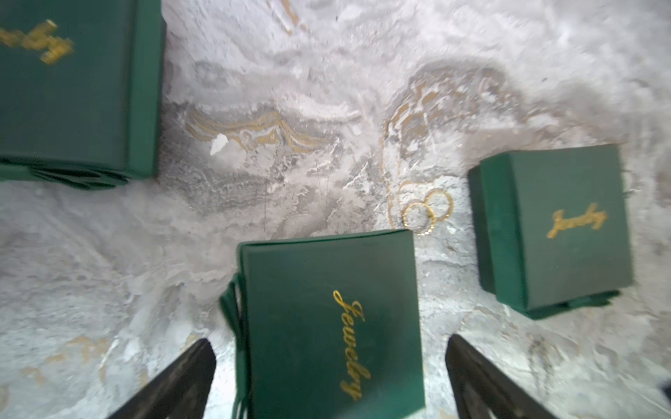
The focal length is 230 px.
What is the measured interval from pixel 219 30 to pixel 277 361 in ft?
0.535

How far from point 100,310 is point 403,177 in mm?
182

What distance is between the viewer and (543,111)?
0.178m

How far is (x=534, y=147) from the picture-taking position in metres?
0.175

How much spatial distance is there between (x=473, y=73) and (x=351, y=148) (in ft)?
0.347

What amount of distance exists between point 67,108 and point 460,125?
0.673ft

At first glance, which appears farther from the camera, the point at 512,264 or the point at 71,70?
the point at 512,264

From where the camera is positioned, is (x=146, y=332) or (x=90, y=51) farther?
(x=146, y=332)

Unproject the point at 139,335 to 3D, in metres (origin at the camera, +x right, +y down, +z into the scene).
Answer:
(-0.099, 0.059, 0.122)

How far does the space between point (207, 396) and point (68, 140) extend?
10.5 centimetres

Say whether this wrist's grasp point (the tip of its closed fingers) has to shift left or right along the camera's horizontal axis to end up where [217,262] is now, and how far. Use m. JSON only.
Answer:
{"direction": "left", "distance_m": 0.062}

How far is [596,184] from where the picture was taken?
0.459 ft

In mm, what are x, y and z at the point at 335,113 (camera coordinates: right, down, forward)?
(4, -59, 146)

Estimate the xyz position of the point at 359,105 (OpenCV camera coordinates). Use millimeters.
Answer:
(19, -65, 149)

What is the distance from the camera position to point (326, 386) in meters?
0.094

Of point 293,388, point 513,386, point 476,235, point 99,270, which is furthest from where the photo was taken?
point 476,235

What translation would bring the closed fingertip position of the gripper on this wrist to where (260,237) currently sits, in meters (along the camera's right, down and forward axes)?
(-0.040, -0.038, 0.040)

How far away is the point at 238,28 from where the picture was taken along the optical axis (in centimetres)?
13.6

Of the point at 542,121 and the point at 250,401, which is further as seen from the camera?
the point at 542,121

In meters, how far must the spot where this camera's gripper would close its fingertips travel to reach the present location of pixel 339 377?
0.013

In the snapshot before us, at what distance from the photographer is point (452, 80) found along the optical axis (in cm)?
16.3

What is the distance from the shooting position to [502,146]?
0.556 feet

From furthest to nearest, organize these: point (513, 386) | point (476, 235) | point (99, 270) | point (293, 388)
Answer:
point (476, 235), point (99, 270), point (293, 388), point (513, 386)

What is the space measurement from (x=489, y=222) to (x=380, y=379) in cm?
10.6

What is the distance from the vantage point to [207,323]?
0.422ft

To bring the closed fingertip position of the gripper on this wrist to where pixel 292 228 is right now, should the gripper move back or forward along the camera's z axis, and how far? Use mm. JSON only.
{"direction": "forward", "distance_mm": 44}

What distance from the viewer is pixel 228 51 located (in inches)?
5.32
